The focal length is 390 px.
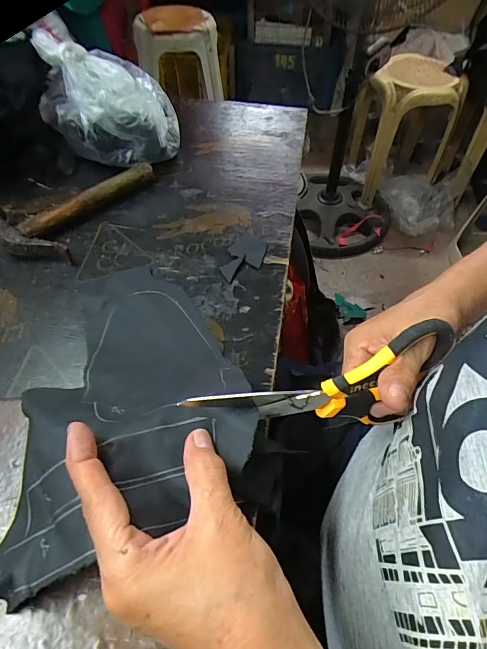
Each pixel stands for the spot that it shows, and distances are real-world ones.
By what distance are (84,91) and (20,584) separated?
1.586 feet

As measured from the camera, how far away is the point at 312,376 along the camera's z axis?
0.43 meters

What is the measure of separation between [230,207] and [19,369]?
278 mm

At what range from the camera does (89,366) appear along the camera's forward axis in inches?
12.45

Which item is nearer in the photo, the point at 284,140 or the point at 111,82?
the point at 111,82

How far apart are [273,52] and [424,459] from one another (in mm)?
2281

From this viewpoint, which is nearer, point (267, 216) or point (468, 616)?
point (468, 616)

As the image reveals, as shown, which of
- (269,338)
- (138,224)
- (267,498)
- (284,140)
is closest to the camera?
(267,498)

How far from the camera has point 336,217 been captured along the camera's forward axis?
1482mm

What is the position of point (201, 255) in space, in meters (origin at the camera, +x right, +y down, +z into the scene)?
(-0.044, -0.073, 0.413)

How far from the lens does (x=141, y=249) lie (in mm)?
419

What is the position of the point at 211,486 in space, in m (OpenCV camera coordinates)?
(-0.016, 0.083, 0.202)

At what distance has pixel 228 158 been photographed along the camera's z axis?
519 millimetres

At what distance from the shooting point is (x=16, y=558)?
8.55 inches

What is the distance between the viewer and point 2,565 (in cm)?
21.9

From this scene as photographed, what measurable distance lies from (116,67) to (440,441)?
1.732 ft

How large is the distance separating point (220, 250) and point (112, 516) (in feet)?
0.94

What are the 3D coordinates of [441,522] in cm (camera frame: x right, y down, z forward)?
(9.8, 9.9, 19.6)

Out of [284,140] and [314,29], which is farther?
[314,29]

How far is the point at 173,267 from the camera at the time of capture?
404mm

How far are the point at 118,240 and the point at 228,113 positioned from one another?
30.6 cm

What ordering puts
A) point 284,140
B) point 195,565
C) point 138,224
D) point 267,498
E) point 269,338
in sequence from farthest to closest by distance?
point 284,140, point 138,224, point 269,338, point 267,498, point 195,565

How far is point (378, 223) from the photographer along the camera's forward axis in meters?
1.47
